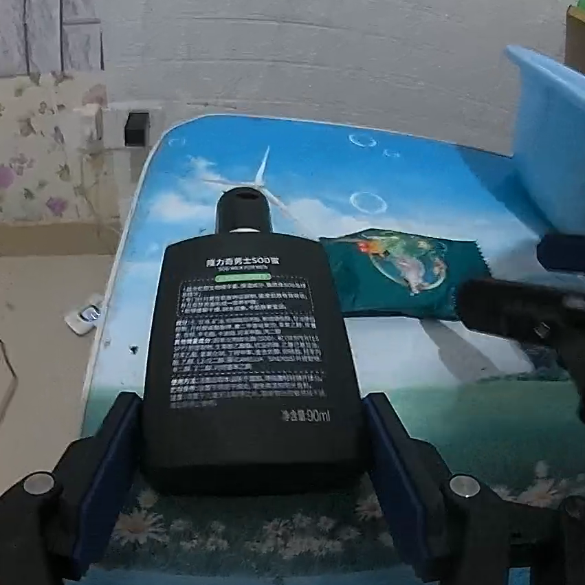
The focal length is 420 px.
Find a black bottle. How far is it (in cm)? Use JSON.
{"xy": [253, 407], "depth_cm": 10.4}
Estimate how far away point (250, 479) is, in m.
0.100
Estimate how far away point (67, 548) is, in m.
0.060
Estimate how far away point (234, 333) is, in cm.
12.1
